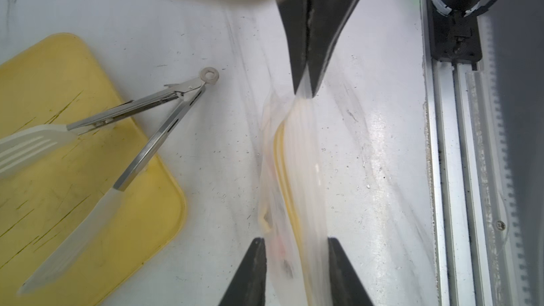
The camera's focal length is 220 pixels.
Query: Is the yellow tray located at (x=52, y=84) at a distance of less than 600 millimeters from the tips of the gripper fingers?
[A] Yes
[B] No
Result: [A]
